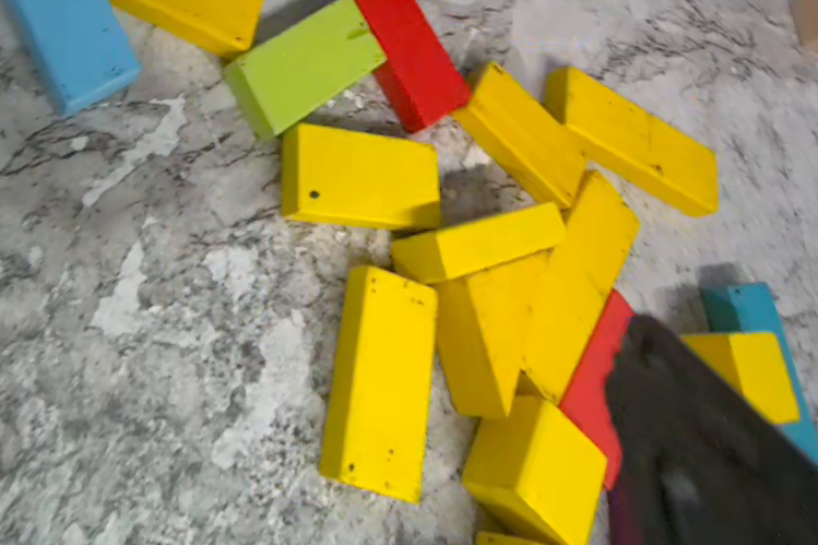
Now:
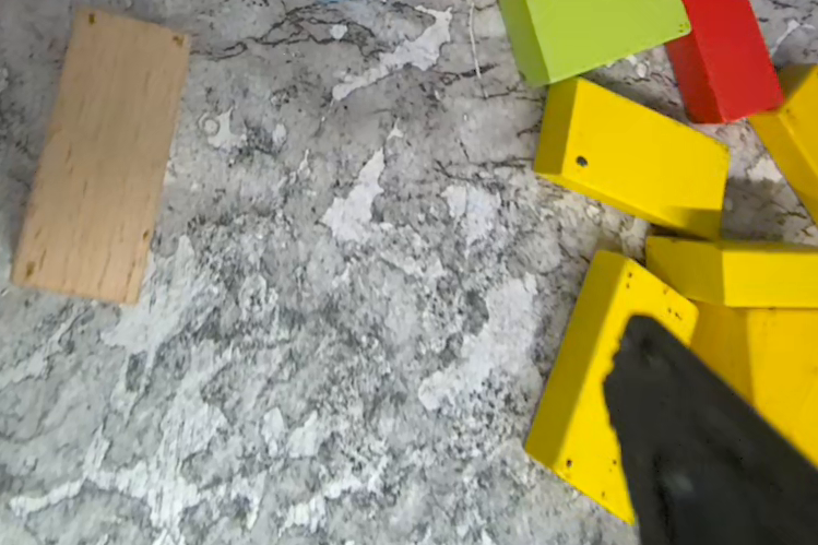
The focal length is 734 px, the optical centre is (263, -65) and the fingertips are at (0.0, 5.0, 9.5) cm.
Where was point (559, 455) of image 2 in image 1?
[343, 463]
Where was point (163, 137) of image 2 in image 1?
out of view
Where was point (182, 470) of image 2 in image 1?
out of view
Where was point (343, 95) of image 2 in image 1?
[93, 200]
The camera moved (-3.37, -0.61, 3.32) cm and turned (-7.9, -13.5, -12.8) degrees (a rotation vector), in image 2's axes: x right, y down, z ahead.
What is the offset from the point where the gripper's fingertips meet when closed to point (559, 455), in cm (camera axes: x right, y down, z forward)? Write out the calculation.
Same point in image 1: (343, 463)
Lens distortion: small
With the camera's turn undone = (343, 463) rotated by (7.9, 13.5, 12.8) degrees = (405, 360)
Disparity in x = 405 - 559 = -154 px
Pixels from centre = 405 - 263 = 142 px
Depth = (focal length * move right - pixels from centre * move ahead) / disparity = (734 * (-3.37) - 142 * 3.32) / (-154) = (-2473.58 - 471.44) / (-154) = -2945.02 / (-154) = 19.1 cm
Right of the camera ~ 7.7 cm
Down from the camera ~ 12.7 cm
Offset = (right, down, depth) - fingertips = (7.7, 12.7, 19.1) - (0.0, 5.0, 9.5) = (7.7, 7.7, 9.6) cm
Between the fingers? no
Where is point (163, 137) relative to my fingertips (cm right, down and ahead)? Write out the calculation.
Same point in image 1: out of view, so can't triangulate
Estimated depth ~ 17.3 cm
Right of the camera ~ -2.4 cm
Down from the camera ~ 4.5 cm
Offset = (right, down, depth) - fingertips = (-2.4, 4.5, 17.3) - (0.0, 5.0, 9.5) = (-2.4, -0.5, 7.8) cm
Between the fingers? no
